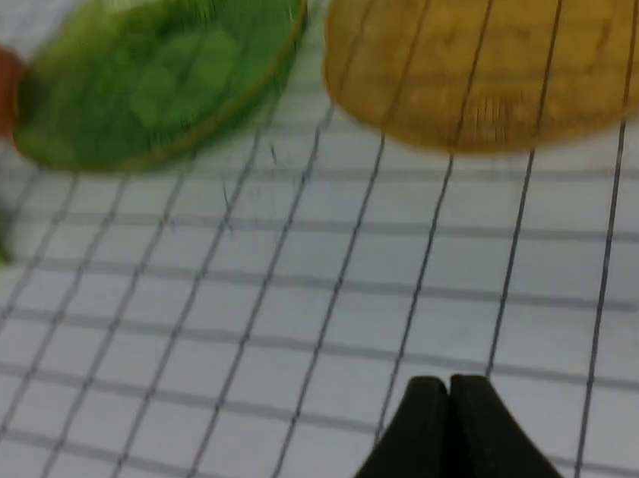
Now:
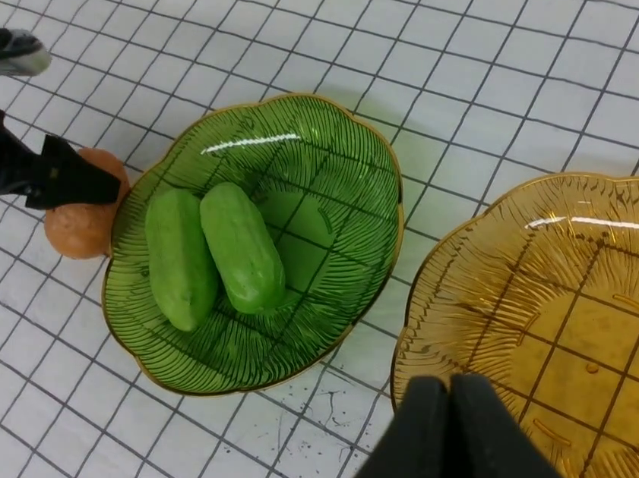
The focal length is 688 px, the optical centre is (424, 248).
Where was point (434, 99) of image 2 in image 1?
out of view
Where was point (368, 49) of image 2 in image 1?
out of view
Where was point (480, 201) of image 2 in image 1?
out of view
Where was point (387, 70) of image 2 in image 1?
out of view
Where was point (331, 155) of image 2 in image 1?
out of view
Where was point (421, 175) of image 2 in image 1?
out of view
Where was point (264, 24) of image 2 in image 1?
out of view
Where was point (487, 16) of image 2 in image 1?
out of view
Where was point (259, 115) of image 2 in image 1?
out of view
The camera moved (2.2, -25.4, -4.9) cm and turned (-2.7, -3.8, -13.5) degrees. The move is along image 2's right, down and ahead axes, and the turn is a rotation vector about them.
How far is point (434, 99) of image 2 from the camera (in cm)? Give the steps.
Same point in image 1: out of view, so can't triangulate
Estimated depth ≈ 57.1 cm
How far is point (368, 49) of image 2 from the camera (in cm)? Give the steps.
Same point in image 1: out of view, so can't triangulate
Estimated depth ≈ 61.3 cm
